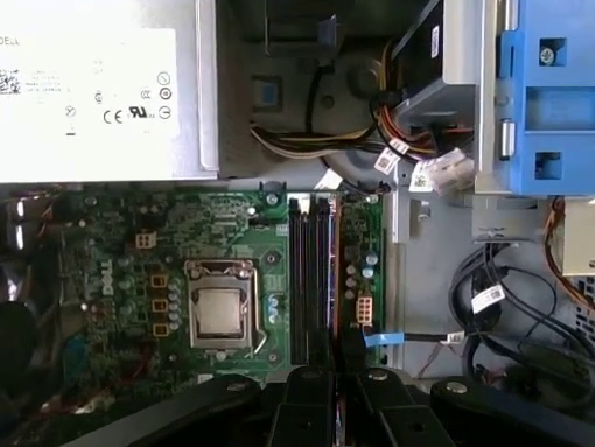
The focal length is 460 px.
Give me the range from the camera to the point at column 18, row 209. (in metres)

Maybe 0.279 m.

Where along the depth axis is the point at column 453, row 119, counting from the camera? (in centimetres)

It's about 29.7 cm away.

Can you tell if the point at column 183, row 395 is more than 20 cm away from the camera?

no

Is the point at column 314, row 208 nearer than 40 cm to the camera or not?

yes

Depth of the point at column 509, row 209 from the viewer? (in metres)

It's about 0.291 m away.

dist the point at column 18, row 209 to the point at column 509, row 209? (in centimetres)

Close to 30.5 cm.

